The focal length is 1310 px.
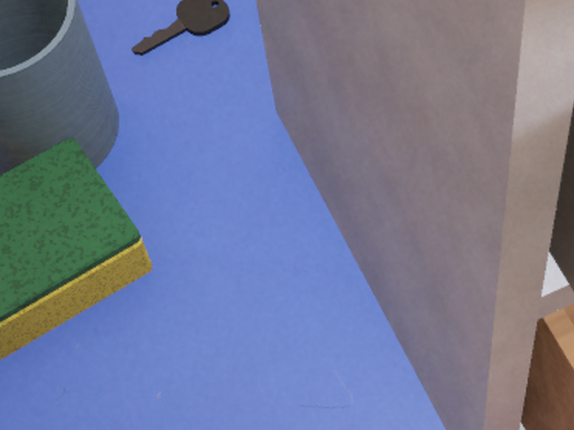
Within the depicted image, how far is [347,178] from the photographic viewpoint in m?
0.539

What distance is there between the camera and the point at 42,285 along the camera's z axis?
571 mm

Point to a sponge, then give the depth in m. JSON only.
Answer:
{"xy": [16, 257], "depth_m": 0.579}

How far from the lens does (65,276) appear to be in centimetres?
57.2

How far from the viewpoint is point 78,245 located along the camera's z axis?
57.9 centimetres

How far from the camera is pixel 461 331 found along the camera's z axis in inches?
17.69

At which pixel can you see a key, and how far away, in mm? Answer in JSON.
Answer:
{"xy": [189, 19], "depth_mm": 677}

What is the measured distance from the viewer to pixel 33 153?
61.0 centimetres

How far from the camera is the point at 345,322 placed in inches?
23.08
